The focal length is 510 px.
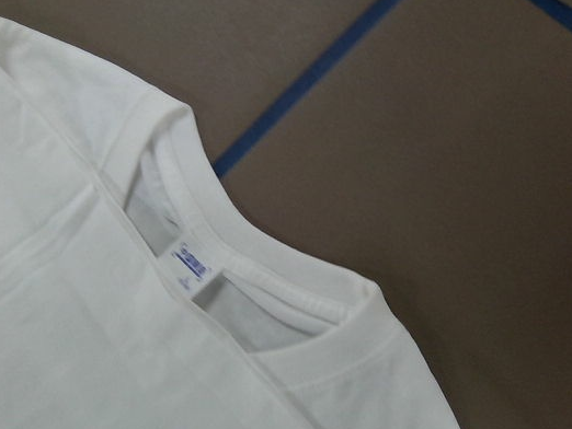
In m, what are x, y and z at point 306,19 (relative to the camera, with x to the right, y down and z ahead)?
(0.011, -0.108, 0.283)

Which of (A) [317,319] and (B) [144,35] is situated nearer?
(A) [317,319]

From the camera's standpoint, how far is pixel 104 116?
0.962ft

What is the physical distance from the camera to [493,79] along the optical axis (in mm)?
257

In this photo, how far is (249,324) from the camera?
10.32 inches

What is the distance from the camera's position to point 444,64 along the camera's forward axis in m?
0.263

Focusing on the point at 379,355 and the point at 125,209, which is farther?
the point at 125,209

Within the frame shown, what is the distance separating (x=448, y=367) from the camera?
0.789 ft

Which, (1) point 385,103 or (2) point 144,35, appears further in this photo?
(2) point 144,35

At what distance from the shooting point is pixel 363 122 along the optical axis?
0.267 metres

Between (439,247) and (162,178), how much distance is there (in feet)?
0.498

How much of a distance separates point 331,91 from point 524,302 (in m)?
0.144

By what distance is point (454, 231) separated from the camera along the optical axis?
0.249 m

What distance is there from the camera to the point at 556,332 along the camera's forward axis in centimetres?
23.3

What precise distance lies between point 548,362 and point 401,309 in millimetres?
70

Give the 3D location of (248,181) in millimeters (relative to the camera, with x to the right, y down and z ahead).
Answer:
(-21, -18, 276)

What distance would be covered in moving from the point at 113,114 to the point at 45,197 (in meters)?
0.063

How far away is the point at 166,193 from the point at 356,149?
106 mm

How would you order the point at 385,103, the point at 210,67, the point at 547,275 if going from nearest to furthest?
the point at 547,275 < the point at 385,103 < the point at 210,67

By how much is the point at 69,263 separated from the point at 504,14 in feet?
0.880

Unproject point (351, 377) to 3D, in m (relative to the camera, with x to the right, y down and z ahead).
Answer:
(0.032, 0.080, 0.246)

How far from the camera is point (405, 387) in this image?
24.1 cm

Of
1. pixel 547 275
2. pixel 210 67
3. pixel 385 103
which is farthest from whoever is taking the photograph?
pixel 210 67
